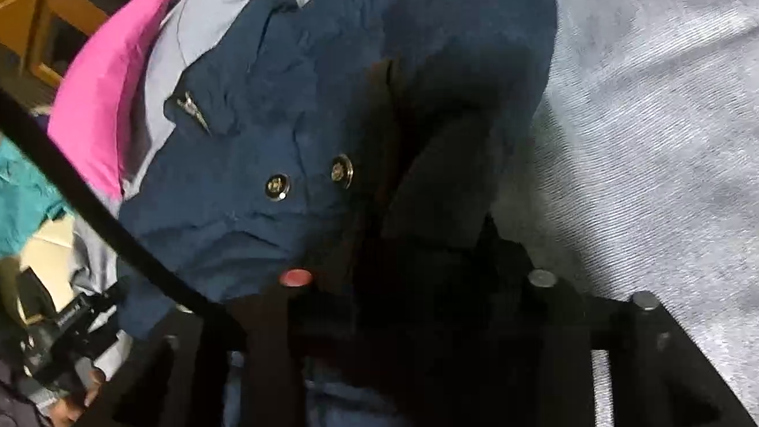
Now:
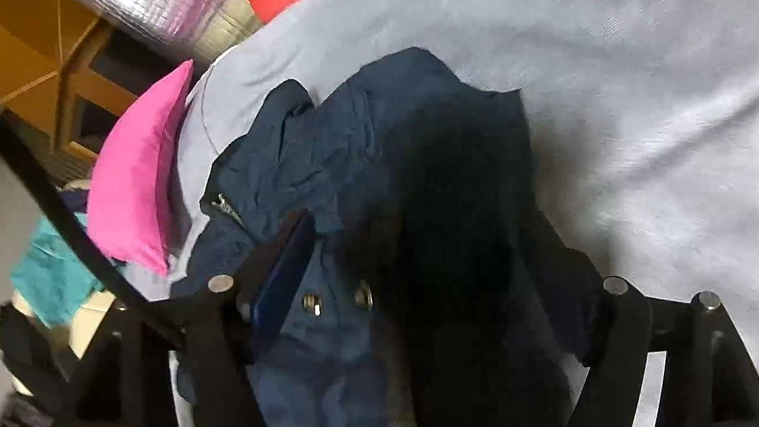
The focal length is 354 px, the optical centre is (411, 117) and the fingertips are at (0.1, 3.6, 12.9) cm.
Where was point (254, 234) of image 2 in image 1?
[218, 133]
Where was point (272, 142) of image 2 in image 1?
[251, 39]
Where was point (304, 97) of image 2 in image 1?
out of view
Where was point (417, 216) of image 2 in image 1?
[414, 81]
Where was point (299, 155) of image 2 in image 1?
[280, 48]
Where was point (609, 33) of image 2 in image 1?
out of view
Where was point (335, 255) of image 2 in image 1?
[311, 135]
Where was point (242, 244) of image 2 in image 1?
[203, 148]
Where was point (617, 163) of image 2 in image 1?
[631, 58]
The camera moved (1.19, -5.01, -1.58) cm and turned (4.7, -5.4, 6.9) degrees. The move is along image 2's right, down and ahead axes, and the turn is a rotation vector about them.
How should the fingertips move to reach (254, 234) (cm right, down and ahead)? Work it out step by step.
In image 1: (218, 133)
Lens distortion: too large to triangulate
Estimated depth: about 28.2 cm
Right of the camera: about -14.0 cm
Down from the camera: about 10.4 cm
Offset = (right, down, depth) - fingertips = (-14.0, 10.4, 28.2) - (0.1, 3.6, 12.9) = (-14.1, 6.8, 15.3) cm
Would the fingertips close on that exact spot? no
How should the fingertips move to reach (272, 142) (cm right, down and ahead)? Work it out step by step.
In image 1: (251, 39)
Lens distortion: too large to triangulate
Estimated depth: about 29.0 cm
Right of the camera: about -12.1 cm
Down from the camera: about 2.1 cm
Offset = (right, down, depth) - fingertips = (-12.1, 2.1, 29.0) - (0.1, 3.6, 12.9) = (-12.2, -1.5, 16.1) cm
Would the fingertips close on that exact spot? no
